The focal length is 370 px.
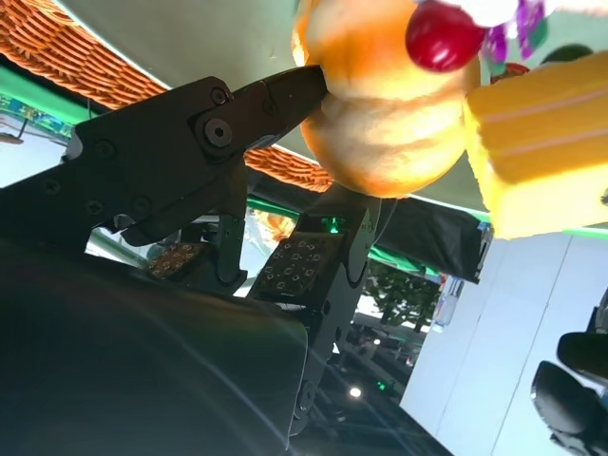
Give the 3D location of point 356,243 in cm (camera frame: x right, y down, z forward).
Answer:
(1.3, 0.5, 10.4)

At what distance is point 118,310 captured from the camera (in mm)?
49

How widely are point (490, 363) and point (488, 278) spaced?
1.658ft

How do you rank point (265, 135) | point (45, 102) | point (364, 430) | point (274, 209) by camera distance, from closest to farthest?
1. point (265, 135)
2. point (45, 102)
3. point (274, 209)
4. point (364, 430)

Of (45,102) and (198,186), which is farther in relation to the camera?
(45,102)

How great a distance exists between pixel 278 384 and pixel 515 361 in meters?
2.33

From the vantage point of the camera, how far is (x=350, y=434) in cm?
414.8

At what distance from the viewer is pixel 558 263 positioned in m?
1.96

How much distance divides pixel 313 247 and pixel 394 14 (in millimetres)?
60

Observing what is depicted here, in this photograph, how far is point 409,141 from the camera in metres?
0.10

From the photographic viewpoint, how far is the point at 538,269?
204.3 cm

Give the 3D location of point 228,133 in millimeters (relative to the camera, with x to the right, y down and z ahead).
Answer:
(-18, -20, 81)

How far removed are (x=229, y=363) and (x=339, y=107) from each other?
71 mm

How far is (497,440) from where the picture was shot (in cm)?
193.8

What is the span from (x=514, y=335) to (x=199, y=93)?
2.37m

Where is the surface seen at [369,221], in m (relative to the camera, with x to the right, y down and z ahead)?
(0.018, -0.002, 0.110)

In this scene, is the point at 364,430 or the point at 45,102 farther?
the point at 364,430

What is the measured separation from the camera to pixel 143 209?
7.1cm

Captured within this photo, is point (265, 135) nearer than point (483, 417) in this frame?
Yes

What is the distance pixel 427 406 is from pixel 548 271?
114.0 centimetres

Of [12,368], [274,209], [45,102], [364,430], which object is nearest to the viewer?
[12,368]

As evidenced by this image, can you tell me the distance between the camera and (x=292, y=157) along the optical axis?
37.1 centimetres

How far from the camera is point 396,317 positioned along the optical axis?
168.54 inches
